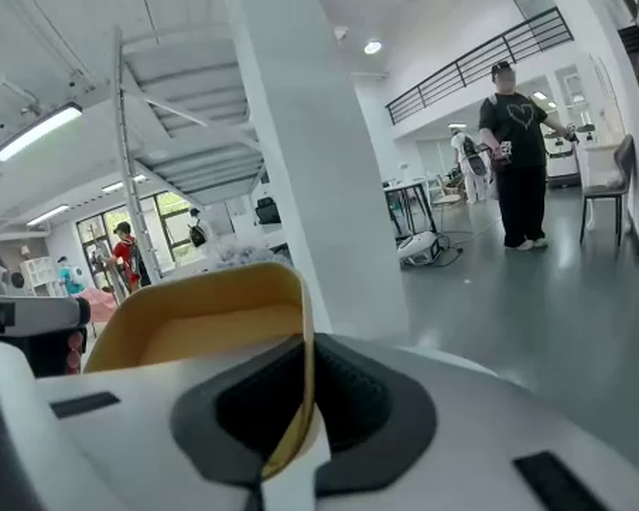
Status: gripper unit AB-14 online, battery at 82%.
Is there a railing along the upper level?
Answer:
Yes, a dark railing runs along the upper level.
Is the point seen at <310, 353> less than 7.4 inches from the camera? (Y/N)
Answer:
Y
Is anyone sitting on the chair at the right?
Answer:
No, the chair at the right is empty.
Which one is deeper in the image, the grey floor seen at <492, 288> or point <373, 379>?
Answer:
the grey floor seen at <492, 288>
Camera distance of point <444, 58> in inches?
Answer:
135.7 inches
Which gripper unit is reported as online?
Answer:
The gripper unit reported as online is AB-14.
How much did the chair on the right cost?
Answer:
Can't tell from the photo.
